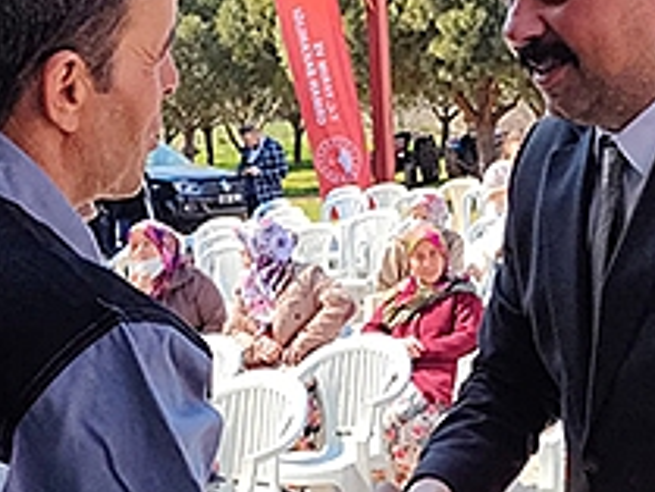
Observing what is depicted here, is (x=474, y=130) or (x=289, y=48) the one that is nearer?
(x=289, y=48)

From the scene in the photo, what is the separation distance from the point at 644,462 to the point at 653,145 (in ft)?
1.19

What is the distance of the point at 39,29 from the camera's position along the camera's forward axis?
1.12 metres

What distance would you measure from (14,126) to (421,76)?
90.6 ft

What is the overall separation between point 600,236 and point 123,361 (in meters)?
0.74

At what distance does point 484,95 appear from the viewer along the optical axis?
28.8 m

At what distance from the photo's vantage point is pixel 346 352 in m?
6.04

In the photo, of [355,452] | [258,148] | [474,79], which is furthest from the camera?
[474,79]

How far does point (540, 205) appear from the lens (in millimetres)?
1747

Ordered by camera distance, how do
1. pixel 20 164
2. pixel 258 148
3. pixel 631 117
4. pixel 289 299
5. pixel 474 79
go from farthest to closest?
pixel 474 79
pixel 258 148
pixel 289 299
pixel 631 117
pixel 20 164

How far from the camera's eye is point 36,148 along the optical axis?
1163 millimetres

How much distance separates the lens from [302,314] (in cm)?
713

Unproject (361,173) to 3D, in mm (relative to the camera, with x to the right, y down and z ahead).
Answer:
(398, -807, 15162)

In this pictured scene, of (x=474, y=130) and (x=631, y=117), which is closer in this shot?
(x=631, y=117)

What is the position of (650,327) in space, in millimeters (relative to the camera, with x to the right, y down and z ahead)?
(353, 89, 1437)

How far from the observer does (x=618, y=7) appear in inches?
58.2

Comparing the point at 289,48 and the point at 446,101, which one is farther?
the point at 446,101

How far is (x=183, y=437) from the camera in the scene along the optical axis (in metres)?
1.04

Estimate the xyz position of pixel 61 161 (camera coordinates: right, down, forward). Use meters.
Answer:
(-0.23, -0.07, 1.18)

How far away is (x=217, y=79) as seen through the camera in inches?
1408

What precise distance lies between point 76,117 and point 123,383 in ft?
0.89

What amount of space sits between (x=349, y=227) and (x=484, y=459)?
9.56 meters

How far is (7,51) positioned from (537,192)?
2.79 ft
